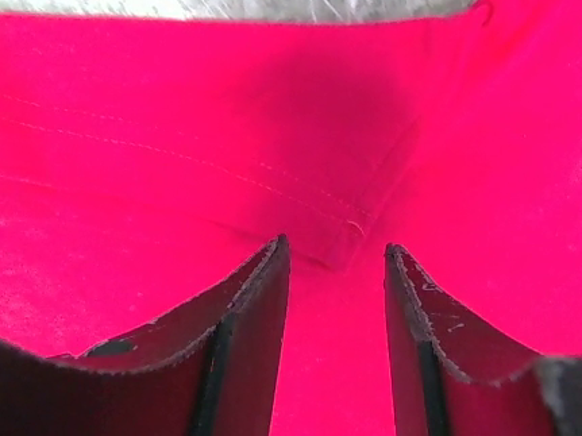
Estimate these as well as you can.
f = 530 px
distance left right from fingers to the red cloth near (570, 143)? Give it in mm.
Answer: 82 mm right or so.
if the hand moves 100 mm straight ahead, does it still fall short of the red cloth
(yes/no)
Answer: No
